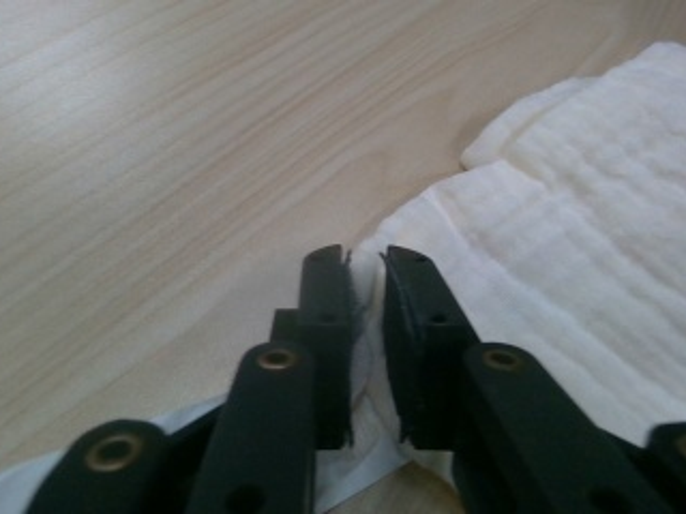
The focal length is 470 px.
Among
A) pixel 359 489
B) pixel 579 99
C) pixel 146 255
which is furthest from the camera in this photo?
pixel 579 99

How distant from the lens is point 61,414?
0.10 meters

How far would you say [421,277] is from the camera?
0.285 feet

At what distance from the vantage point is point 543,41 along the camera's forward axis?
7.37 inches

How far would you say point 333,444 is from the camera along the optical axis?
7.5cm

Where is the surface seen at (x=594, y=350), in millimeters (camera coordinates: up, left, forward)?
(-19, -50, 95)

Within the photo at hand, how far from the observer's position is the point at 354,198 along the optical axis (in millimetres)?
135

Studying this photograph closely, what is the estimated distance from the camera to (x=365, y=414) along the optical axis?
87mm

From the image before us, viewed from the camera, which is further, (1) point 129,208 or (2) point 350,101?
(2) point 350,101

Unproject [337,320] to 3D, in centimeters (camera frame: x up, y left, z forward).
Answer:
(-1.0, 0.1, 7.6)

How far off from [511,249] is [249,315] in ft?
0.21

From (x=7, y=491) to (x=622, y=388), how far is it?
0.12 metres

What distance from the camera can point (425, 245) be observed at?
107mm

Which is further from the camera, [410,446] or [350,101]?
[350,101]

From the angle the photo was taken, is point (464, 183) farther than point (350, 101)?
No

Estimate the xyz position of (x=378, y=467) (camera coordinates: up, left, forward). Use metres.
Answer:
(-0.038, -0.006, 0.084)

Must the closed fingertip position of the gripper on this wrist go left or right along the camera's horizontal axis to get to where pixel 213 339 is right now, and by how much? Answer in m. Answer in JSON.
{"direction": "left", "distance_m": 0.035}

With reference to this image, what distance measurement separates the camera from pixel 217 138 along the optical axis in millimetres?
140

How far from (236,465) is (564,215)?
0.09 meters

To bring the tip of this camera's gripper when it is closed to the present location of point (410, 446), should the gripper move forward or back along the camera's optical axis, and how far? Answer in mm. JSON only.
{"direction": "back", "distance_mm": 30}

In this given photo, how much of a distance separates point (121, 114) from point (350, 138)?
71 mm

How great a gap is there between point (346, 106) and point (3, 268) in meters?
0.11

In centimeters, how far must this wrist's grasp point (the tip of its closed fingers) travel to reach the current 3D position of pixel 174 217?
5.4

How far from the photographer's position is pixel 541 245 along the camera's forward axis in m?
0.11

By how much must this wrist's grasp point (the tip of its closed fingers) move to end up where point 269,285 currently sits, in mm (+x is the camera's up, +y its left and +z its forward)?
(0, 23, 4)

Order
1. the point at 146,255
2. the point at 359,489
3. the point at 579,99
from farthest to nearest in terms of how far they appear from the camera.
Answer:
the point at 579,99
the point at 146,255
the point at 359,489

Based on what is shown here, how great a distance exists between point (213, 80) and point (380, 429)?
0.12m
